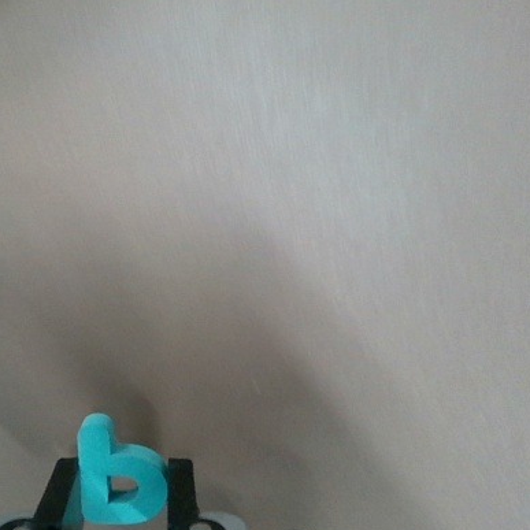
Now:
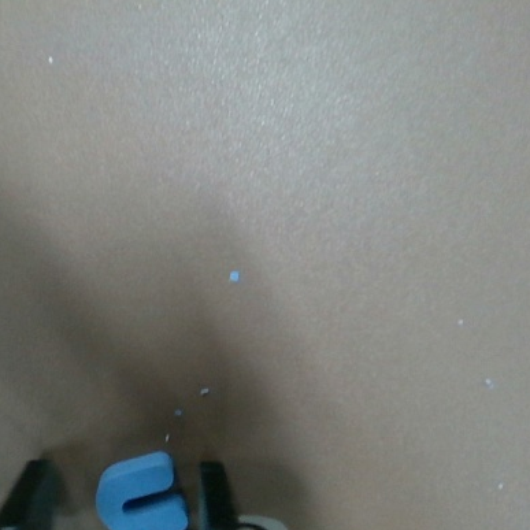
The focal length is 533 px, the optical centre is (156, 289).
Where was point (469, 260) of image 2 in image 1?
out of view
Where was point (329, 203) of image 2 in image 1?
[366, 519]
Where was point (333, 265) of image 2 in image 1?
out of view
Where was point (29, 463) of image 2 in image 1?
on the gripper
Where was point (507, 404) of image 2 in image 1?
out of view
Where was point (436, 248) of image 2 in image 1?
out of view
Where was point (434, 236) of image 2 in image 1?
out of view
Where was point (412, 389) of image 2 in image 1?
out of view
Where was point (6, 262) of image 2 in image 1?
out of view
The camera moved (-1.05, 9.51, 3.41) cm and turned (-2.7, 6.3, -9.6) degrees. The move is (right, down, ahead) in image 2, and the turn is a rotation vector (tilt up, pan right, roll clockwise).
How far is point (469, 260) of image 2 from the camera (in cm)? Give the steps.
Match in image 1: out of view, so can't triangulate
Depth ≈ 14.0 cm
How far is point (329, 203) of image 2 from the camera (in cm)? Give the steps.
Match in image 1: (366, 519)
Lens distortion: small
Without the rotation = (366, 519) rotated by (2.7, -6.3, 9.6) degrees = (261, 508)
Disparity in y = 508 - 203 = 305 px
Pixels from centre = 508 - 289 = 219 px
Depth = (focal length · move down - pixels from centre · move ahead) / disparity = (533 · 9.51 - 219 · 3.41) / 305 = (5068.83 - 746.79) / 305 = 4322.04 / 305 = 14.2 cm
